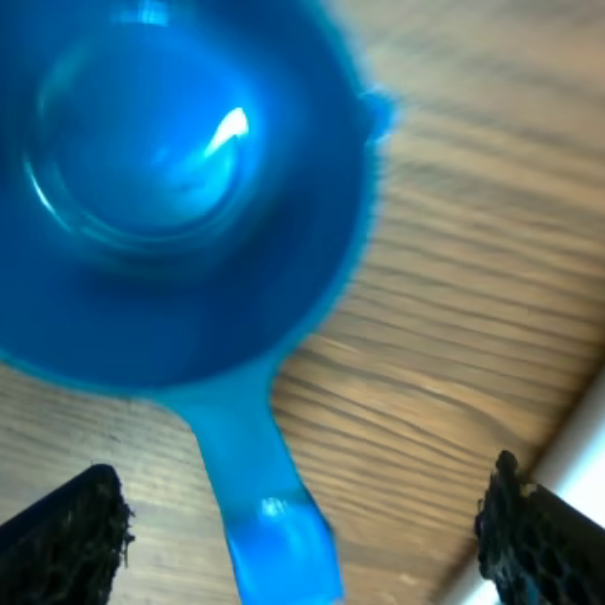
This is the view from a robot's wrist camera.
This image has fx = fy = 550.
Reading the image from its right edge, does the handle at x=284, y=560 come later than the blue scoop at x=113, y=150? Answer: No
If the handle at x=284, y=560 were moved halfway toward the blue scoop at x=113, y=150, would it then be right of the blue scoop at x=113, y=150 in the camera's view? Answer: Yes
